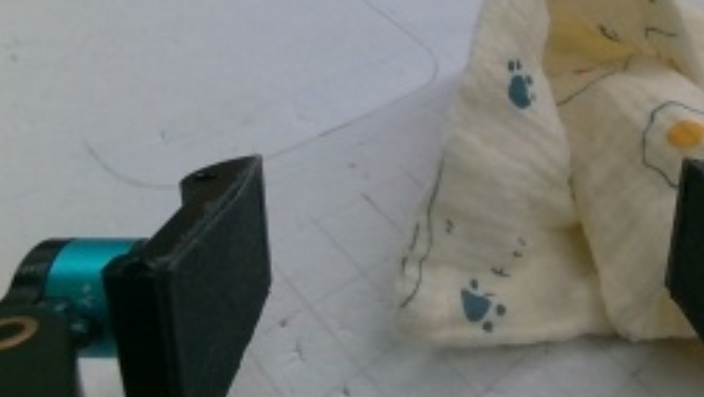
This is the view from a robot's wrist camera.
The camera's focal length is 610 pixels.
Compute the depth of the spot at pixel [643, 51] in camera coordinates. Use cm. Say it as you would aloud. Nineteen centimetres.
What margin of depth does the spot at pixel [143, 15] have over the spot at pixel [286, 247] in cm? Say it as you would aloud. Eight centimetres.
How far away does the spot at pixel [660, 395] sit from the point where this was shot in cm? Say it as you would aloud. Sixteen centimetres.
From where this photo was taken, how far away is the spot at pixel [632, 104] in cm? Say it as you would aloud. Seventeen centimetres.
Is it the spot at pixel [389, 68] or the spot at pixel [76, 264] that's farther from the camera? The spot at pixel [389, 68].
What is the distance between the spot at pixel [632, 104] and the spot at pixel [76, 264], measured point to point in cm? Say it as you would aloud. Fifteen centimetres.
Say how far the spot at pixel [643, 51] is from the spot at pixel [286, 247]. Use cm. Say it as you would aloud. Thirteen centimetres.
